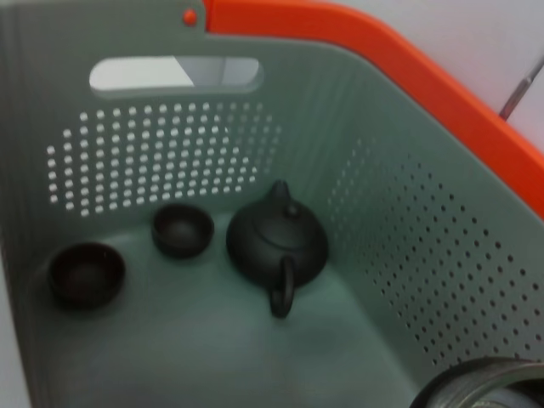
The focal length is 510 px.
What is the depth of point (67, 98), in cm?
30.3
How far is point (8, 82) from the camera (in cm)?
27.3
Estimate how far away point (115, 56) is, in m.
0.297
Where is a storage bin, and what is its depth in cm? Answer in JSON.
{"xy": [422, 189], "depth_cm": 35.7}
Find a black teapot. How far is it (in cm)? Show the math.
Position in the image: (276, 238)
Edges: (247, 206), (307, 281)
Apparent size = sqrt((307 - 247)^2 + (281 - 206)^2) = 96 px
Real size ≈ 7.9 cm
Depth = focal length * real size / apparent size = 510 * 7.9 / 96 = 42.0 cm
